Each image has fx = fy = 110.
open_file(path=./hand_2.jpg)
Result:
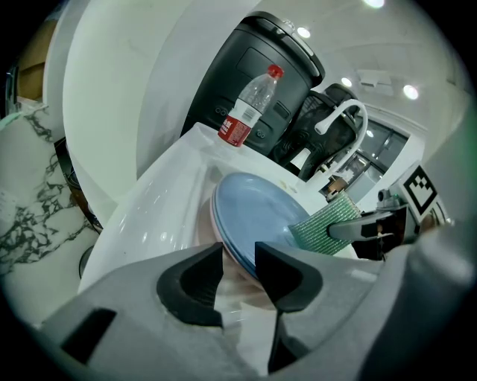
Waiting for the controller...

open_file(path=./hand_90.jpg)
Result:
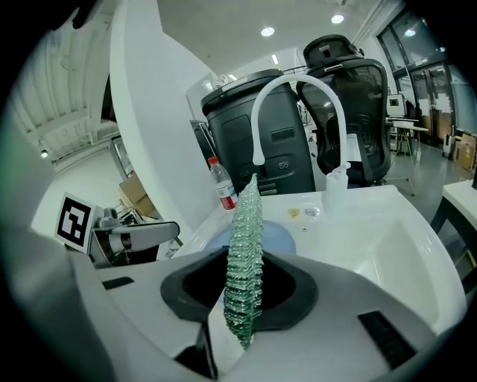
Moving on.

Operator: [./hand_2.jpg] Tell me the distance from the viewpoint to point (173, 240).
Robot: approx. 8.7 cm
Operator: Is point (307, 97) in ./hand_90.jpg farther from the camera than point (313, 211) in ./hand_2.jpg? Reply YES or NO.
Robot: YES
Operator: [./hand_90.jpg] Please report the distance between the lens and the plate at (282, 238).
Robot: approx. 27.0 cm
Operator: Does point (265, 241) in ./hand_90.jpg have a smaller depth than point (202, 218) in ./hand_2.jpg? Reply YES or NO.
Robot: NO
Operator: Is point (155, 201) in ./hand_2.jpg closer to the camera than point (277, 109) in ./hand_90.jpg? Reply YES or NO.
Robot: YES
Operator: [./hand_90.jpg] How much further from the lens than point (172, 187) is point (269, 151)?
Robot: approx. 19.9 cm
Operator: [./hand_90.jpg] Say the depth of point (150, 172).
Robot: approx. 33.6 cm
